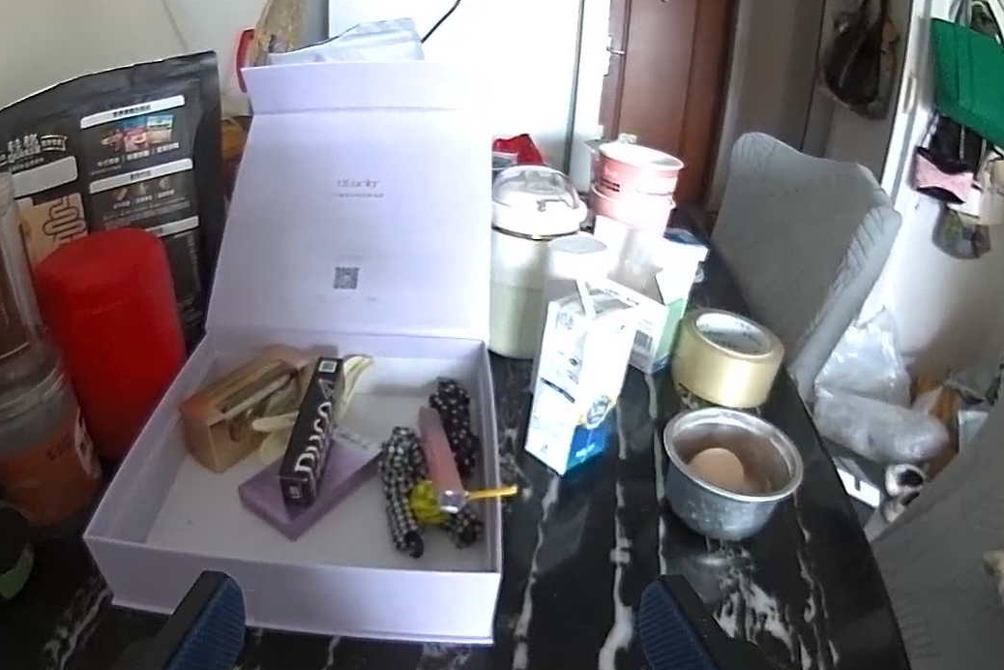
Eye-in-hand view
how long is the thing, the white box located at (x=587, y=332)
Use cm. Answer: Probably 13.2 cm.
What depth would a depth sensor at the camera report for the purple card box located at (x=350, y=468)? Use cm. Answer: It's roughly 38.3 cm from the lens.
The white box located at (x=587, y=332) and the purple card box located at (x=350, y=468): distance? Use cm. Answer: Roughly 17.3 cm in a straight line.
